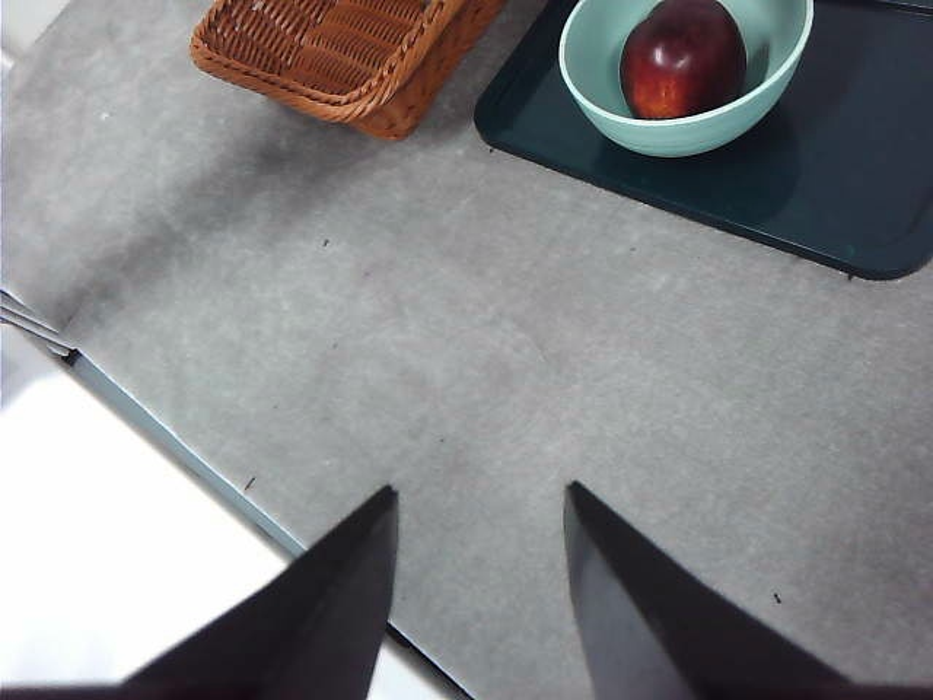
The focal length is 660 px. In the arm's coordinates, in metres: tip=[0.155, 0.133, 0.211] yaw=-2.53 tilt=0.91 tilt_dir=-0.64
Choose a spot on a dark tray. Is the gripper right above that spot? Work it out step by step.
Dark tray: pixel (827, 183)
Spot straight below the gripper: (643, 613)
Gap right in the picture ≈ 0.110 m
Gap up in the picture ≈ 0.194 m
Picture right, in the arm's axes = (cos(yaw), sin(yaw)) = (cos(-2.53), sin(-2.53)) = (-0.819, -0.574)
Picture up, in the arm's axes = (-sin(yaw), cos(yaw)) = (0.574, -0.819)
Move = gap right × picture right + gap up × picture up = 0.110 × (-0.819, -0.574) + 0.194 × (0.574, -0.819) = (0.021, -0.222) m
Target = tip + move = (0.155, 0.133) + (0.021, -0.222) = (0.176, -0.089) m
Distance to move = √(0.021² + (-0.222)²) = 0.223 m
Lined up (within 0.02 m)? 0.223 ≥ 0.02, so no
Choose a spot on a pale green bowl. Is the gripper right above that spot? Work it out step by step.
Pale green bowl: pixel (773, 25)
Spot straight below the gripper: (643, 613)
Gap right in the picture ≈ 0.099 m
Gap up in the picture ≈ 0.269 m
Picture right, in the arm's axes = (cos(yaw), sin(yaw)) = (cos(-2.53), sin(-2.53)) = (-0.819, -0.574)
Picture up, in the arm's axes = (-sin(yaw), cos(yaw)) = (0.574, -0.819)
Move = gap right × picture right + gap up × picture up = 0.099 × (-0.819, -0.574) + 0.269 × (0.574, -0.819) = (0.073, -0.277) m
Target = tip + move = (0.155, 0.133) + (0.073, -0.277) = (0.228, -0.144) m
Distance to move = √(0.073² + (-0.277)²) = 0.286 m
Lined up (within 0.02 m)? 0.286 ≥ 0.02, so no
